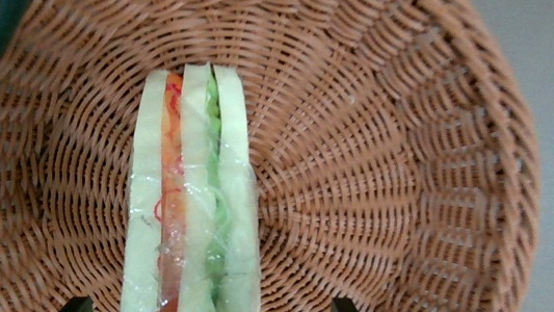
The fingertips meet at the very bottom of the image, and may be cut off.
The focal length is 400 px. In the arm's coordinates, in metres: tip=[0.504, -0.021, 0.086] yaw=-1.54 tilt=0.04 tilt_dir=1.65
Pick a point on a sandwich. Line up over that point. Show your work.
Sandwich: pixel (188, 258)
Going straight down, the gripper lands at: (215, 304)
Error right in the picture ≈ -0.006 m
Error up in the picture ≈ 0.026 m
Picture right, in the arm's axes = (cos(yaw), sin(yaw)) = (cos(-1.54), sin(-1.54)) = (0.031, -1.000)
Picture up, in the arm's axes = (-sin(yaw), cos(yaw)) = (1.000, 0.031)
Move = error right × picture right + error up × picture up = -0.006 × (0.031, -1.000) + 0.026 × (1.000, 0.031) = (0.026, 0.007) m
Goal = tip + move = (0.504, -0.021) + (0.026, 0.007) = (0.530, -0.014) m
Length of the move = √(0.026² + 0.007²) = 0.027 m
Lined up to begin with (within 0.02 m)? 0.027 ≥ 0.02, so no
